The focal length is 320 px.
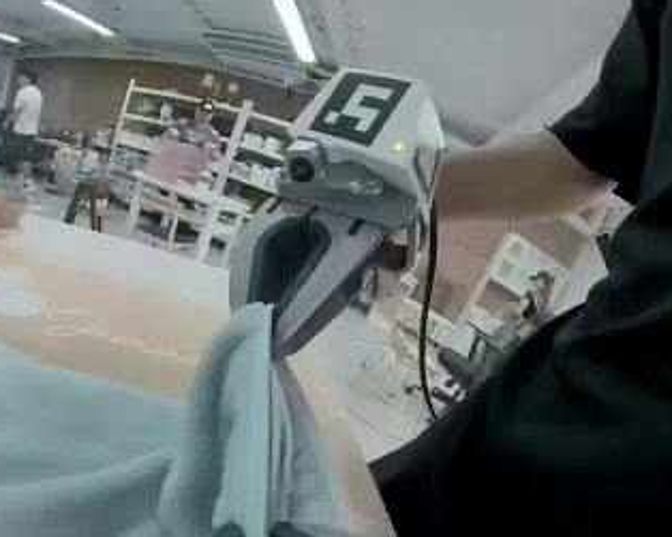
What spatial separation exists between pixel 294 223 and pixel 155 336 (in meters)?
0.21

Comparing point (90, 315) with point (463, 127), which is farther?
point (463, 127)

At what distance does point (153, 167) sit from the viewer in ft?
7.68

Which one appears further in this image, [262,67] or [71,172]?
[262,67]

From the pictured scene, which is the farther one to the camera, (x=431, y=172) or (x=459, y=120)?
(x=459, y=120)

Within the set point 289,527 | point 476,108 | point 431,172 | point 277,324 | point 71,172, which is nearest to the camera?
point 289,527

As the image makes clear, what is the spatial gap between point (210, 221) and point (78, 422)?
95.93 inches

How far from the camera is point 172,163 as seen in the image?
2.38 meters

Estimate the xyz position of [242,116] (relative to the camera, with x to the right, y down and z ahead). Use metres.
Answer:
(-1.124, -2.058, 4.203)

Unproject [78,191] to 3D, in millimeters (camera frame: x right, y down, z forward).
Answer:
(-1736, -664, 1874)

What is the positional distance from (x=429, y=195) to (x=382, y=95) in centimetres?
7.0

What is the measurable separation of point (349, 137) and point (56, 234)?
552 mm

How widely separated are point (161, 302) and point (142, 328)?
0.280 ft

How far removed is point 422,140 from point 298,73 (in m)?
4.93

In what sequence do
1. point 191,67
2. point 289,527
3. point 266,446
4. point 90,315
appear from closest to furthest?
point 289,527, point 266,446, point 90,315, point 191,67

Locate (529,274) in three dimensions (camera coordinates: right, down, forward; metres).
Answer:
(2.430, -0.022, 4.057)

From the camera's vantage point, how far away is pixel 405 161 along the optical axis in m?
0.19

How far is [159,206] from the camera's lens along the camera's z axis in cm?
230.3

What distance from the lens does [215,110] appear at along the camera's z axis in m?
4.32

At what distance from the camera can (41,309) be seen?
9.82 inches

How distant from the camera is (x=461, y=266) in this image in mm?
4082

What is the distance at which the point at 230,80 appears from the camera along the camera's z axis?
14.488 feet

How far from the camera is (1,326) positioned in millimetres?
196
